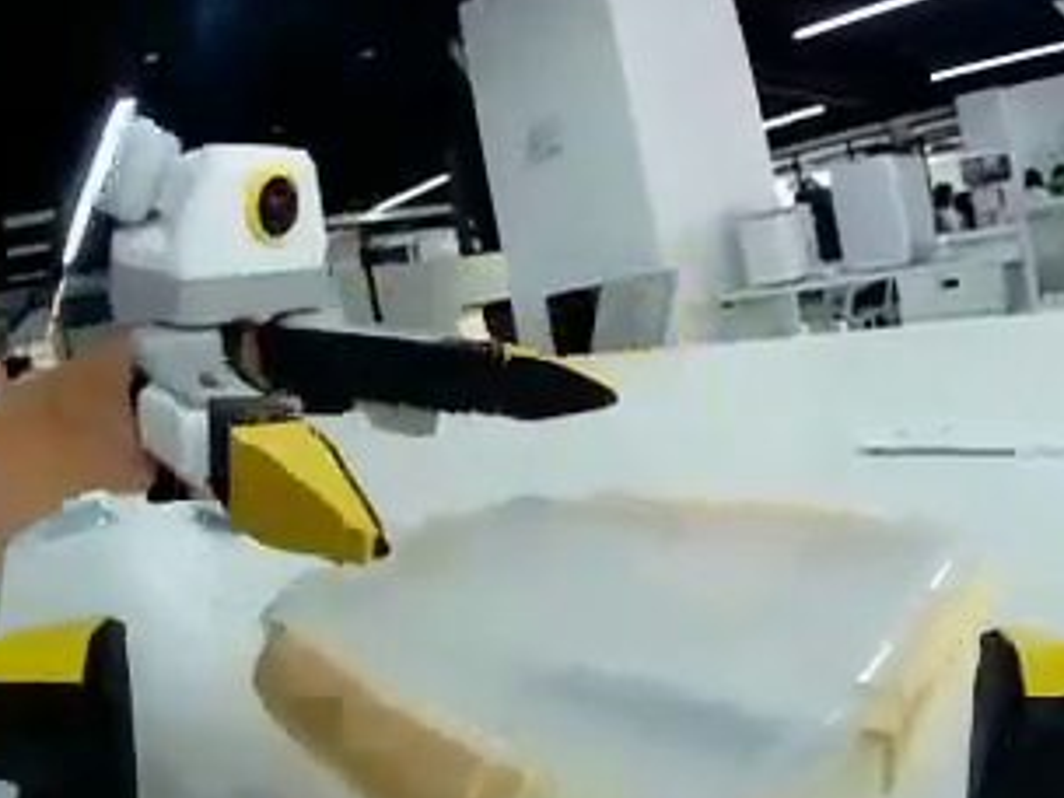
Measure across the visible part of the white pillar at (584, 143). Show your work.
Physical span ≈ 147.0 cm
Opposite edges: (488, 163), (756, 110)
Span in pixels = √((756 − 488)² + (163 − 110)²) = 273 px
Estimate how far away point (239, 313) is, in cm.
25.3
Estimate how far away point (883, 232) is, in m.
2.519
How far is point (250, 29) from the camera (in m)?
3.821
